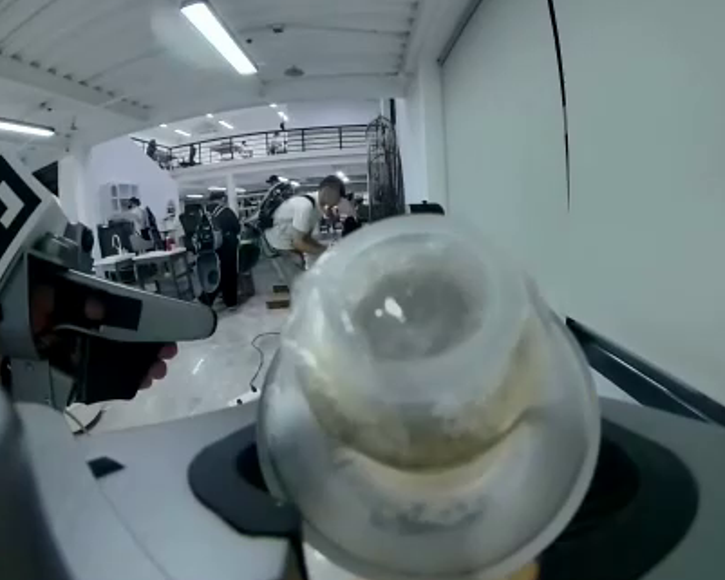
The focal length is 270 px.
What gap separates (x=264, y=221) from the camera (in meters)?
2.155

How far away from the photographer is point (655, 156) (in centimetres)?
43.2

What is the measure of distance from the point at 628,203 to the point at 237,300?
4292mm

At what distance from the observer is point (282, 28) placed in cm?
200.7

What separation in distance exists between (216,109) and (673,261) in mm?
4792

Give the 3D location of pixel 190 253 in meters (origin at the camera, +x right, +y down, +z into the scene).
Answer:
(-2.769, -0.518, 4.248)

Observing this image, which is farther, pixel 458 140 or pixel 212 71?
pixel 212 71

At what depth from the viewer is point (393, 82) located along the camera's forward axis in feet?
9.940

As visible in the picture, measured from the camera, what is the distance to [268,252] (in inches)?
88.10

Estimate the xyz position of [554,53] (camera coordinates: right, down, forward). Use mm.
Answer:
(754, -1006, 718)

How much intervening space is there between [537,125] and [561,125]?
18.4 cm

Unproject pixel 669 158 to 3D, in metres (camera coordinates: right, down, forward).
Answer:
(0.797, -0.342, 0.387)

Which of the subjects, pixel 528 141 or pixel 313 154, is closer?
pixel 528 141

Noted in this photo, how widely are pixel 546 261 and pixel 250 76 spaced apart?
13.176 ft

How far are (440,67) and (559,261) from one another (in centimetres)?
249.8

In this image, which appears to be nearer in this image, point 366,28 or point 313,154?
point 366,28

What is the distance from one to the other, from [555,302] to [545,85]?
101.2 cm

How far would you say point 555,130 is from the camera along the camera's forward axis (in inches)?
33.50

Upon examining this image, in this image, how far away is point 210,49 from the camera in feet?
7.368

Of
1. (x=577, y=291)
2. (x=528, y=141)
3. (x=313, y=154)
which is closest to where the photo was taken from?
(x=577, y=291)

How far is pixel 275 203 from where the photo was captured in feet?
7.112

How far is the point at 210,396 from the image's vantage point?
1885 mm

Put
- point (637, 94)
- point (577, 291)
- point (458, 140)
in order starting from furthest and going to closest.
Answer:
point (458, 140) → point (577, 291) → point (637, 94)
